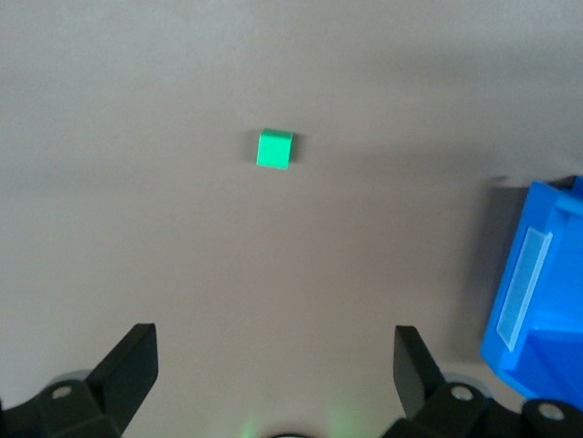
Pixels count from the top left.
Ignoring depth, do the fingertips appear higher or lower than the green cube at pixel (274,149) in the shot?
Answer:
lower
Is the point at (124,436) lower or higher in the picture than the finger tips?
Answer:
lower
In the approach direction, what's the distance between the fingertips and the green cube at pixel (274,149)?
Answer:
28.3cm
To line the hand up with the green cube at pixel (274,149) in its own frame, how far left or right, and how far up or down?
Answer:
1.9cm to the left; 9.2cm up
